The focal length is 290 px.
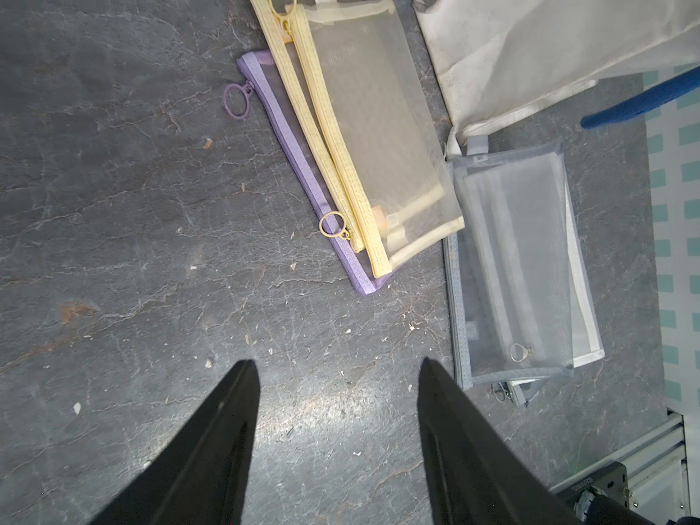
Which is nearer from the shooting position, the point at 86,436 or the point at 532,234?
the point at 86,436

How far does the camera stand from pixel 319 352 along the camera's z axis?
0.258m

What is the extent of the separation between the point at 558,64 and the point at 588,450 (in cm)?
46.7

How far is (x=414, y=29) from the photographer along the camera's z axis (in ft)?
1.041

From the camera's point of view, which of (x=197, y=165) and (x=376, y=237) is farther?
(x=376, y=237)

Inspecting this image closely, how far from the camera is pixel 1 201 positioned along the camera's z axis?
16.7 centimetres

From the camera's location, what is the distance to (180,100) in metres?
0.214

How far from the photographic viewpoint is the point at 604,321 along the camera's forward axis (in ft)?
1.521

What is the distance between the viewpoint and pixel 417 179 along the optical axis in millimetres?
303

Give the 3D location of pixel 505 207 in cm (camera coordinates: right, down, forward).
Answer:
(16.3, -5.5, 32.0)

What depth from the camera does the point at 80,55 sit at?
186mm

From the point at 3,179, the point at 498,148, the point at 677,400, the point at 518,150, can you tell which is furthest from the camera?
the point at 677,400

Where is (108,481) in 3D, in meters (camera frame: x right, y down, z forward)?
(-0.161, 0.136, 0.189)

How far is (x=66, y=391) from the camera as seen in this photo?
18.0 centimetres

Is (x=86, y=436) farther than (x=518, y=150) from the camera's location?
No

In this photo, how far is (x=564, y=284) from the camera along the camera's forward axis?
324 millimetres

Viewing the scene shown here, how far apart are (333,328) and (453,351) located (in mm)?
144

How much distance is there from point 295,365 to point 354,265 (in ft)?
0.320

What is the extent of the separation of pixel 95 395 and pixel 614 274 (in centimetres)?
65.3

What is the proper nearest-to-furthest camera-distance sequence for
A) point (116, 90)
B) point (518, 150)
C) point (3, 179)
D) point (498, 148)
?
point (3, 179) → point (116, 90) → point (518, 150) → point (498, 148)

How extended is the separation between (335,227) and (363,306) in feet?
0.243

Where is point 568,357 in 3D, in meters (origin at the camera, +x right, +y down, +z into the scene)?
(0.227, 0.093, 0.324)

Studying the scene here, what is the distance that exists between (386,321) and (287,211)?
0.452 feet
